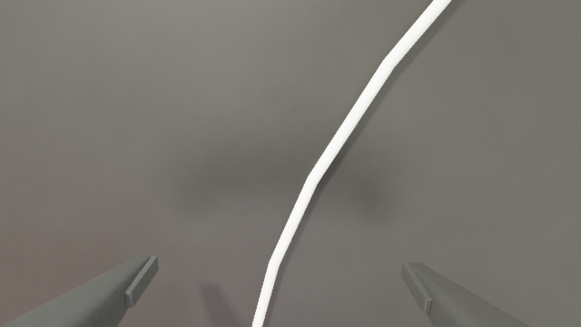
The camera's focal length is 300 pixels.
Input: Depth estimate for the spot at [4, 64], please. Tell me briefly.
Output: 130 mm.
Input: Need depth of the spot at [330, 40] from the camera. Tell me briefly.
Output: Close to 127 mm.
Input: By how much does the camera's distance to the spot at [576, 211] exceed its distance to the spot at [552, 17]? Tell me briefly.
Output: 24 mm, approximately.
Input: What distance is the spot at [381, 125] from the camera at? Tell me briefly.
Output: Close to 137 mm.
Input: Please report the distance between the lens and the spot at [524, 55]. Tell me briefly.
Output: I'd say 129 mm.
Input: At what distance from the camera does the spot at [441, 268] appear? Tell me briefly.
Output: It's roughly 157 mm from the lens.
